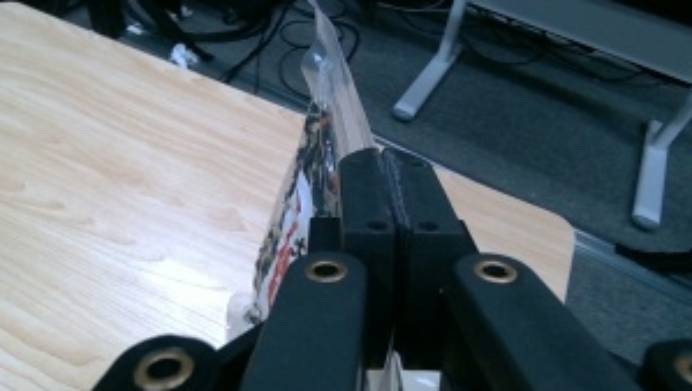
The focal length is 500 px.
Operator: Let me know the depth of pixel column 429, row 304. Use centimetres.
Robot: 8.4 centimetres
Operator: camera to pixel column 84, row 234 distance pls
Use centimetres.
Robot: 45.2 centimetres
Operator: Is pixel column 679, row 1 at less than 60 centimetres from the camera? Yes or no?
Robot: no
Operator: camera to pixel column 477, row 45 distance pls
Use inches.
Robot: 71.8 inches
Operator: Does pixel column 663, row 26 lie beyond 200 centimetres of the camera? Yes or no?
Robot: no
